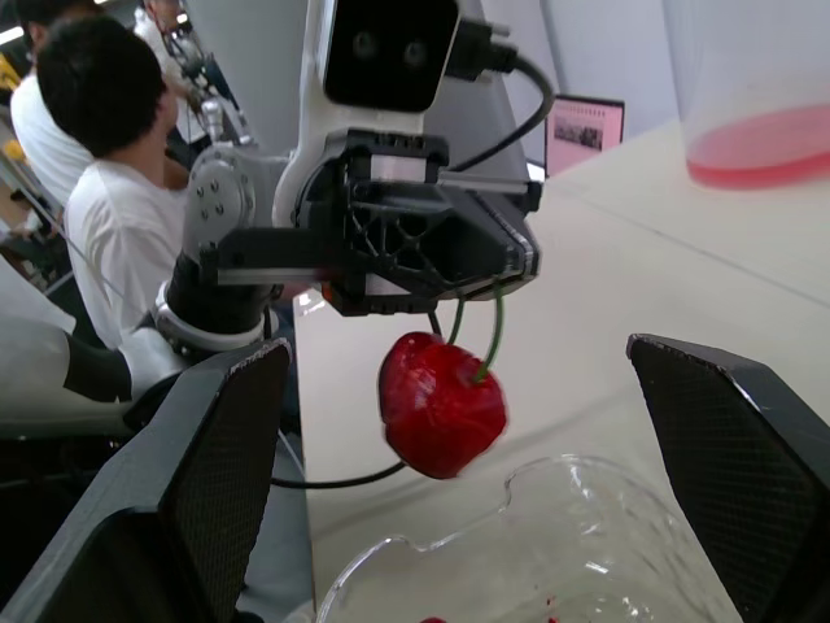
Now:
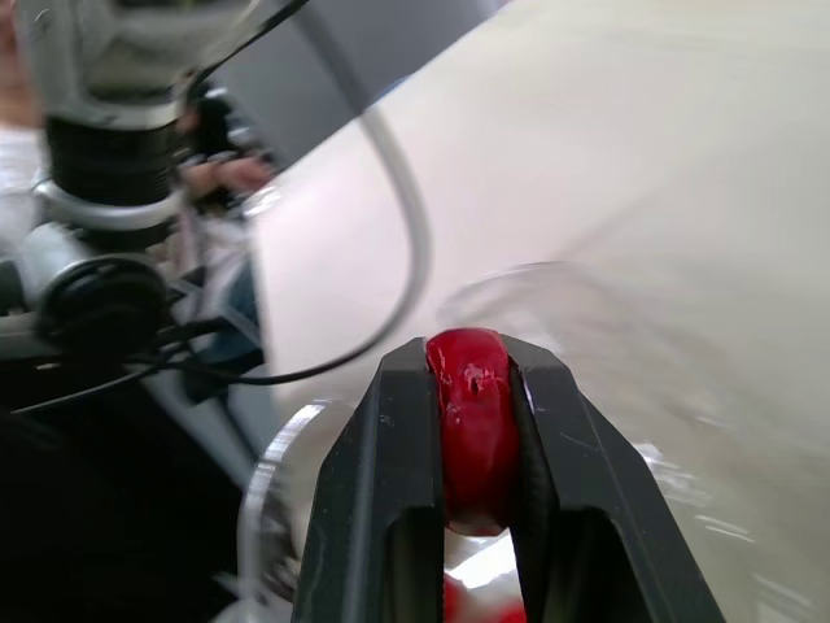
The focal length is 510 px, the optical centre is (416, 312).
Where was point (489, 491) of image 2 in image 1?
moved
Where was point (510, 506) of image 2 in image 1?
on the gripper
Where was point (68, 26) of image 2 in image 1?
[259, 197]
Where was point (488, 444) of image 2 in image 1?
moved
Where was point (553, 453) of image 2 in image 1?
on the gripper
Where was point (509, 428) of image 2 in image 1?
on the gripper
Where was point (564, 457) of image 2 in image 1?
on the gripper
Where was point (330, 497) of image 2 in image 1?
on the gripper
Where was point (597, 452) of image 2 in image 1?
on the gripper
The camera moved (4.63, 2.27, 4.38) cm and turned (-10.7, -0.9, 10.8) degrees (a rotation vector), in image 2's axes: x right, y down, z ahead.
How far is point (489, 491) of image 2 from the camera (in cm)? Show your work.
Match in image 1: it moved, so can't triangulate
Depth by eye: about 6.7 cm
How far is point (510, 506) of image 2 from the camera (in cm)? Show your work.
Match in image 1: it moves with the camera, so can't triangulate
Depth by eye: about 6.9 cm
